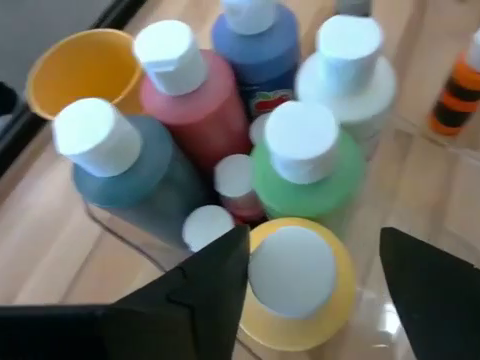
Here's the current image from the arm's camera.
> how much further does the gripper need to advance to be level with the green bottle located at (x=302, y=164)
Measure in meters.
0.014 meters.
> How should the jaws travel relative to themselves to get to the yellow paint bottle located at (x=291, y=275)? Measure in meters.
0.009 meters to the left, 0.000 meters down, 0.019 meters back.
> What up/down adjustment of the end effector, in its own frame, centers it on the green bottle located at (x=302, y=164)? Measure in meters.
0.022 meters up.
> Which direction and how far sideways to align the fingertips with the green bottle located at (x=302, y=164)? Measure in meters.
0.005 meters to the left.
